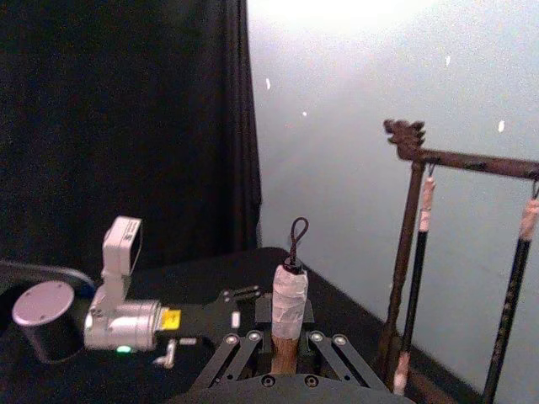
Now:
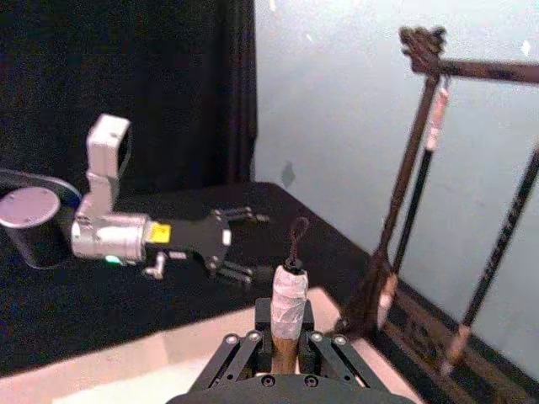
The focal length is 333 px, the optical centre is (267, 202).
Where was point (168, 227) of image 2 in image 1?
[178, 313]
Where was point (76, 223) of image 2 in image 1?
[89, 316]
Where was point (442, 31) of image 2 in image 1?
[421, 125]
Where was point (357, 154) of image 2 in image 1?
[359, 221]
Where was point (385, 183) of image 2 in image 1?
[388, 248]
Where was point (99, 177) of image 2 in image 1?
[113, 274]
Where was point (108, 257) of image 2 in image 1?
[119, 348]
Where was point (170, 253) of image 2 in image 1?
[180, 340]
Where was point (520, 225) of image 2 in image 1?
[527, 292]
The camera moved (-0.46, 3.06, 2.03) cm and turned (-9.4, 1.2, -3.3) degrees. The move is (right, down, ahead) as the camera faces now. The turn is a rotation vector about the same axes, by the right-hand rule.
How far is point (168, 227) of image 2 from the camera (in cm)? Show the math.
Match in image 1: (178, 313)
Lens distortion: small
Without the rotation = (178, 313) rotated by (9.4, -1.2, 3.3) degrees = (170, 250)
Disparity in y = 250 − 227 = 23 px
Pixels from centre = 250 − 202 = 48 px
Depth = (focal length × move down − pixels from centre × move ahead) / disparity = (333 × 3.06 − 48 × 2.03) / 23 = (1018.98 − 97.44) / 23 = 921.54 / 23 = 40.1 cm
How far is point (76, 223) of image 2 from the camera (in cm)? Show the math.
Match in image 1: (89, 316)
Lens distortion: small
Without the rotation = (89, 316) rotated by (9.4, -1.2, 3.3) degrees = (82, 249)
Disparity in y = 249 − 223 = 26 px
Pixels from centre = 249 − 202 = 47 px
Depth = (focal length × move down − pixels from centre × move ahead) / disparity = (333 × 3.06 − 47 × 2.03) / 26 = (1018.98 − 95.41) / 26 = 923.57 / 26 = 35.5 cm
